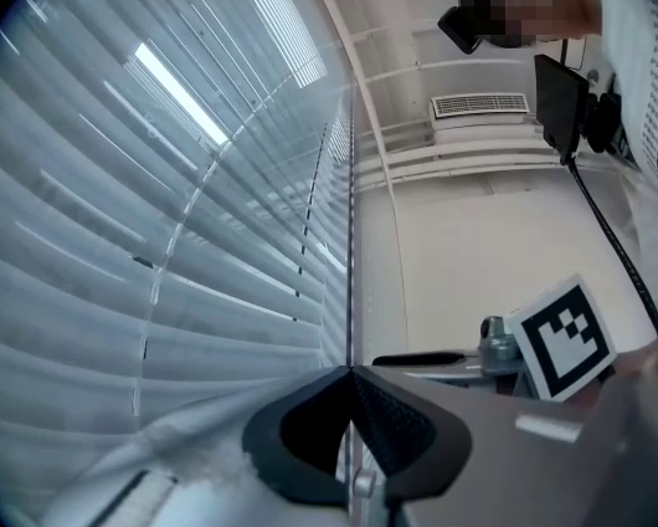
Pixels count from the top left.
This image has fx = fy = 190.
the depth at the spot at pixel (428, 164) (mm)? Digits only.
1404

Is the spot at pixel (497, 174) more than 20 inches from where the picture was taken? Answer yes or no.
yes

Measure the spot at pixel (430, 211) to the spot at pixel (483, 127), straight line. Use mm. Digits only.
935

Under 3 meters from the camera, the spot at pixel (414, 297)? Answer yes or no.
yes

